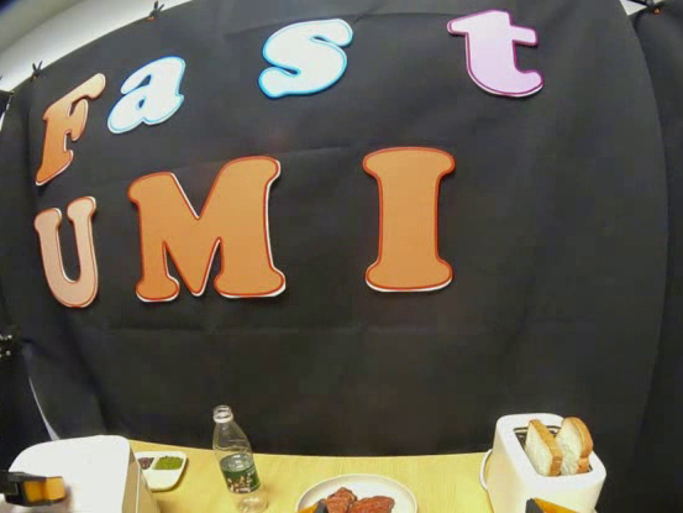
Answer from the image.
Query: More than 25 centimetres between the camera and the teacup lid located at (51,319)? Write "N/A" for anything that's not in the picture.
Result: N/A
Query: How much distance lies between point (315,278) and the small dish located at (164,470), point to point? A rough figure will do. Reply in plain English. Write "N/A" for anything that's not in the picture.
Result: As the crow flies, point (315,278) to the small dish located at (164,470) is 57 centimetres.
Query: What is the distance between the camera and point (561,367)? A rough figure will do. Reply in plain English.
Result: Measured from the camera, point (561,367) is 69 centimetres away.
Query: Is the plate located at (393,488) in front of point (566,357), as seen from the camera? Write "N/A" for anything that's not in the picture.
Result: Yes.
Query: Point to the plastic bottle. Write "N/A" for anything that's not in the picture.
Result: (232,459)
Query: Report the depth value at point (111,261). A rough figure will do. Reply in plain English.
Result: Point (111,261) has a depth from the camera of 83 centimetres.
Query: Give the pixel coordinates of a white toaster. Write "N/A" for anything that's not in the picture.
Result: (544,482)
